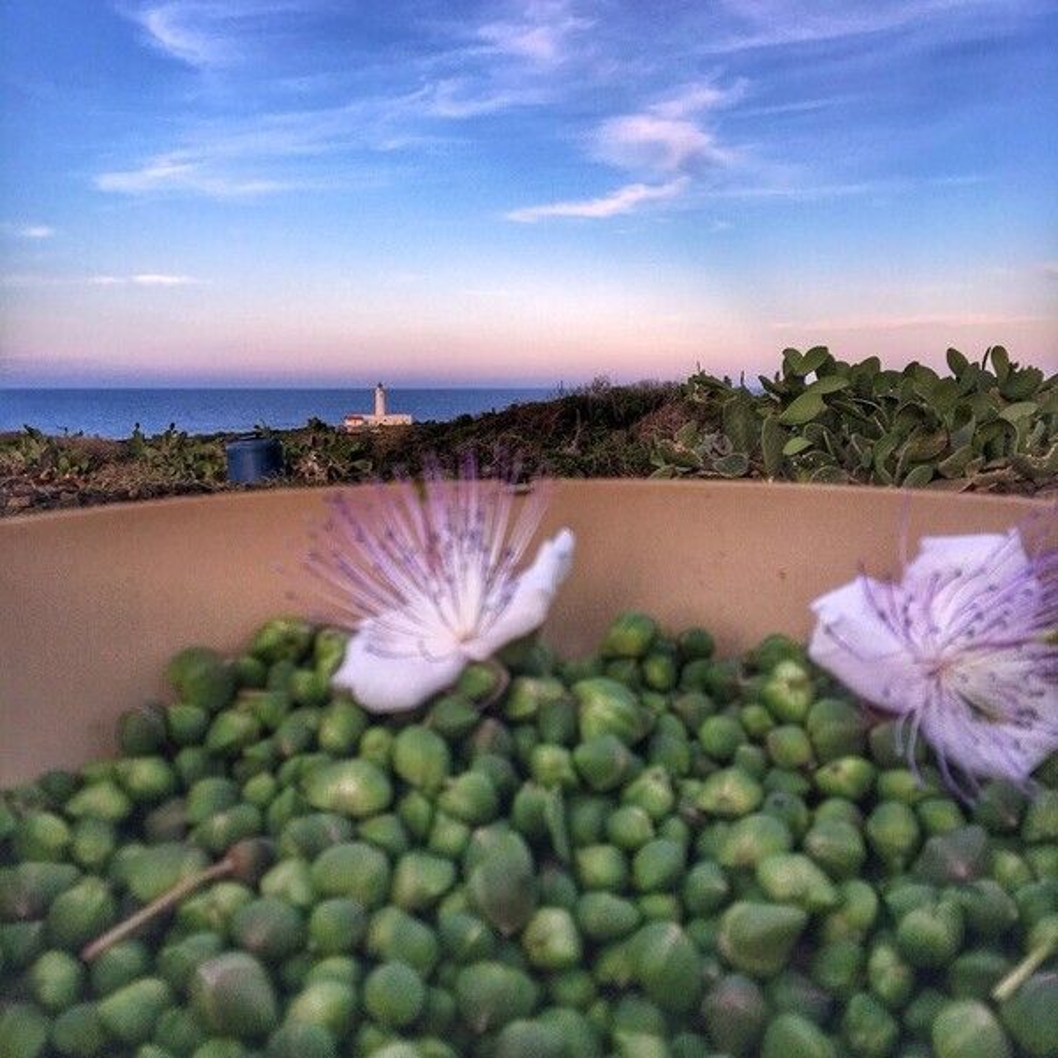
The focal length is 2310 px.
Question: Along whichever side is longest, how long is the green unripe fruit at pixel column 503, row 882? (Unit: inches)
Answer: ~0.5 in

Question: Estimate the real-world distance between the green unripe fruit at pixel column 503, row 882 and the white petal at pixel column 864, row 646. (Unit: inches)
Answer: ~2.6 in

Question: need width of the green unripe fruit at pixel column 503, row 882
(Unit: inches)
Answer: ~0.3 in

